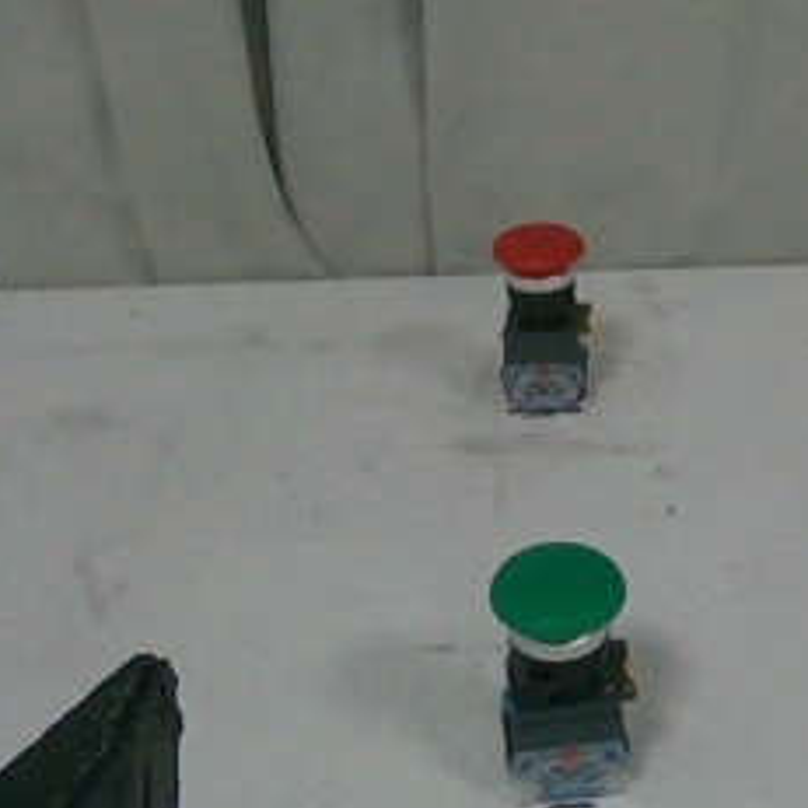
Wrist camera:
<question>Verify: width of the round cap at (x=557, y=592) > 2 cm? True or false?</question>
<answer>true</answer>
<question>What's the camera depth reading for the round cap at (x=557, y=592)?</question>
<answer>38.8 cm</answer>
